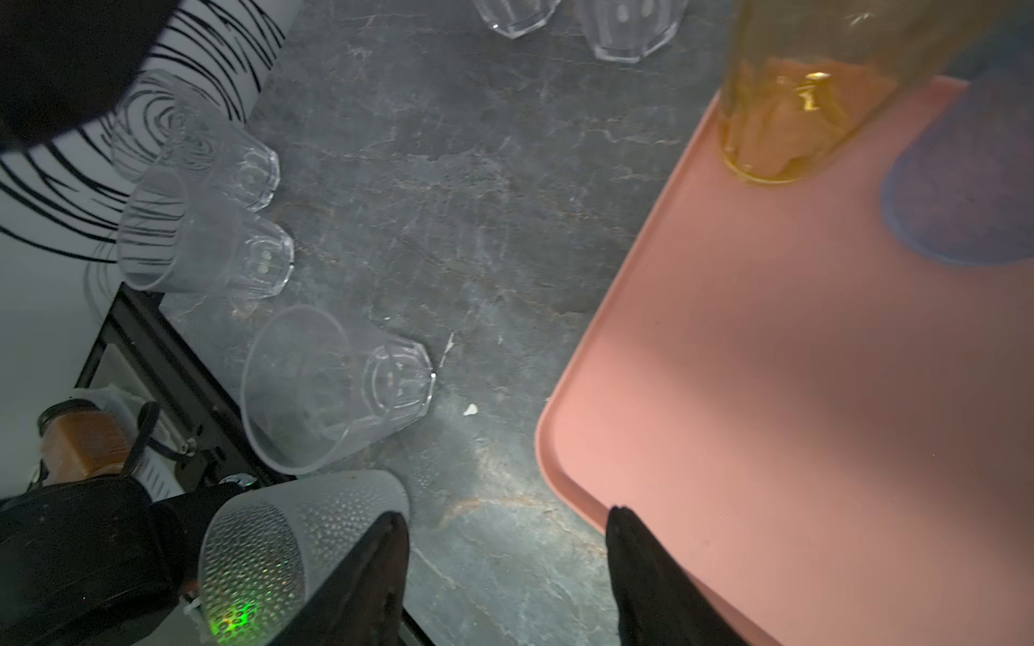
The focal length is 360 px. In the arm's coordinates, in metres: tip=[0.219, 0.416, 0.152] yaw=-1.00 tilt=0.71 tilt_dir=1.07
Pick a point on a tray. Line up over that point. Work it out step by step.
Tray: at (784, 392)
Spot straight below the gripper: (588, 440)
Error right in the image ≈ 0.102 m
Error up in the image ≈ 0.027 m
Image right, in the arm's axes = (cos(yaw), sin(yaw)) = (cos(-1.00), sin(-1.00)) = (0.540, -0.841)
Image up, in the arm's axes = (-sin(yaw), cos(yaw)) = (0.841, 0.540)
Move = error right × image right + error up × image up = 0.102 × (0.540, -0.841) + 0.027 × (0.841, 0.540) = (0.078, -0.071) m
New position = tip + move = (0.219, 0.416) + (0.078, -0.071) = (0.297, 0.345) m
Distance to move = √(0.078² + (-0.071)²) = 0.105 m
Lined up to begin with (within 0.02 m)? 0.105 ≥ 0.02, so no
